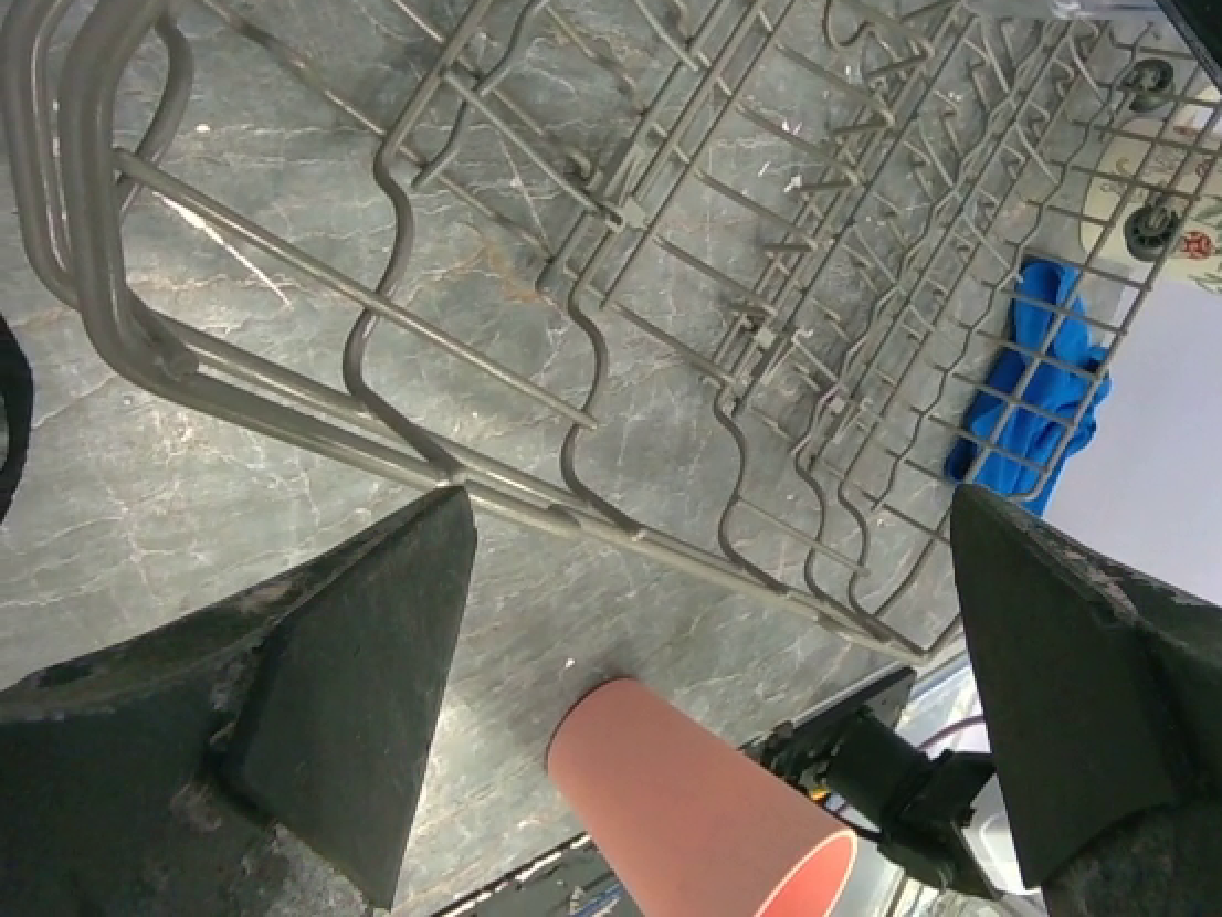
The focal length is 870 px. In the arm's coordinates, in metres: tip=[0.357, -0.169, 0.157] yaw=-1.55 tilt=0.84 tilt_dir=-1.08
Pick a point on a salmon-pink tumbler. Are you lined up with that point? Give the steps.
Salmon-pink tumbler: at (703, 834)
Where the gripper would land, going straight down: (406, 311)
Offset right in the picture ≈ 0.056 m
Offset up in the picture ≈ -0.236 m
Picture right, in the arm's axes = (cos(yaw), sin(yaw)) = (cos(-1.55), sin(-1.55)) = (0.021, -1.000)
Picture up, in the arm's axes = (-sin(yaw), cos(yaw)) = (1.000, 0.021)
Move = offset right × picture right + offset up × picture up = 0.056 × (0.021, -1.000) + (-0.236) × (1.000, 0.021) = (-0.235, -0.061) m
Goal = tip + move = (0.357, -0.169) + (-0.235, -0.061) = (0.122, -0.230) m
Length of the move = √((-0.235)² + (-0.061)²) = 0.243 m
Lined up (within 0.02 m)? 0.243 ≥ 0.02, so no
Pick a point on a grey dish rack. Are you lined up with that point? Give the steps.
Grey dish rack: at (686, 142)
Where the gripper would land, going straight down: (406, 311)
Offset right in the picture ≈ 0.132 m
Offset up in the picture ≈ 0.008 m
Picture right, in the arm's axes = (cos(yaw), sin(yaw)) = (cos(-1.55), sin(-1.55)) = (0.021, -1.000)
Picture up, in the arm's axes = (-sin(yaw), cos(yaw)) = (1.000, 0.021)
Move = offset right × picture right + offset up × picture up = 0.132 × (0.021, -1.000) + 0.008 × (1.000, 0.021) = (0.011, -0.132) m
Goal = tip + move = (0.357, -0.169) + (0.011, -0.132) = (0.368, -0.301) m
Length of the move = √(0.011² + (-0.132)²) = 0.132 m
Lined up (within 0.02 m)? 0.132 ≥ 0.02, so no
